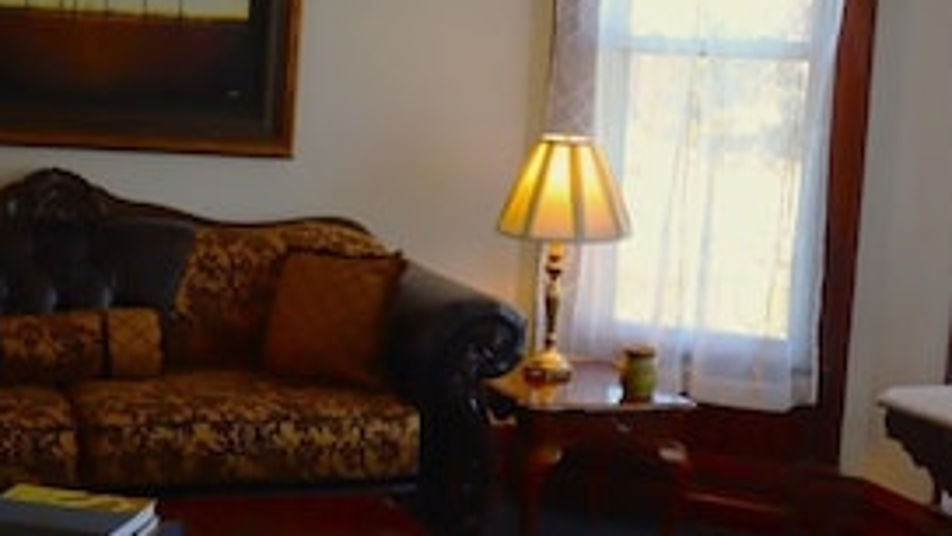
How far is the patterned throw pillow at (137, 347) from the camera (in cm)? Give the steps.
Endpoints: (133, 307), (133, 379)
Real span: about 20.3 cm
Span in pixels = 379 - 307 = 72 px
Focal length: about 1500 px
Distance = focal length * real span / span in pixels = 1500 * 20.3 / 72 = 422.9 cm
